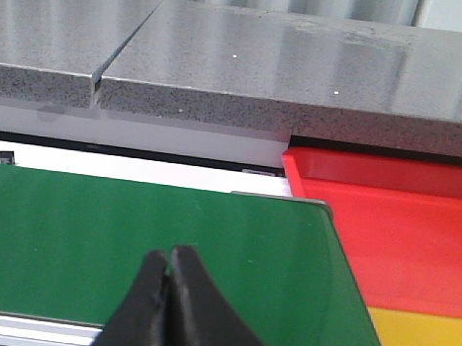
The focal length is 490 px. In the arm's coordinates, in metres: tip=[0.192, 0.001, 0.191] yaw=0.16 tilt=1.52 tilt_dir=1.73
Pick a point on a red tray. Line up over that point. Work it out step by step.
Red tray: at (408, 225)
Spot straight below the gripper: below the picture
Error right in the picture ≈ 0.244 m
Error up in the picture ≈ 0.325 m
Picture right, in the arm's axes = (cos(yaw), sin(yaw)) = (cos(0.16), sin(0.16)) = (0.987, 0.159)
Picture up, in the arm's axes = (-sin(yaw), cos(yaw)) = (-0.159, 0.987)
Move = error right · picture right + error up · picture up = 0.244 · (0.987, 0.159) + 0.325 · (-0.159, 0.987) = (0.189, 0.360) m
New position = tip + move = (0.192, 0.001) + (0.189, 0.360) = (0.381, 0.361) m
Length of the move = √(0.189² + 0.360²) = 0.407 m
Lined up already (within 0.02 m)? 0.407 ≥ 0.02, so no
